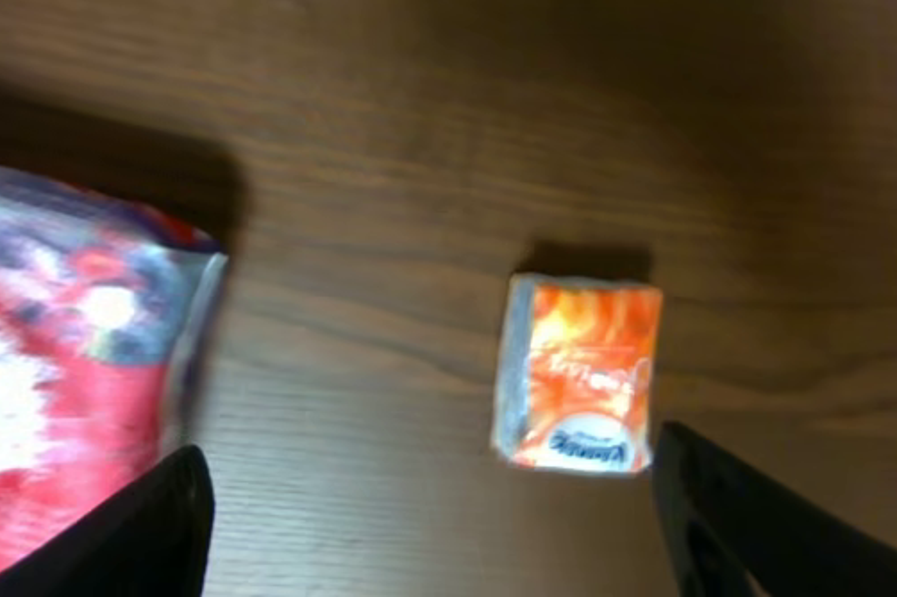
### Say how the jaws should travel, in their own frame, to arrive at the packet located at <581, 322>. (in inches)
2.4 inches right, 1.3 inches down and 4.4 inches forward.

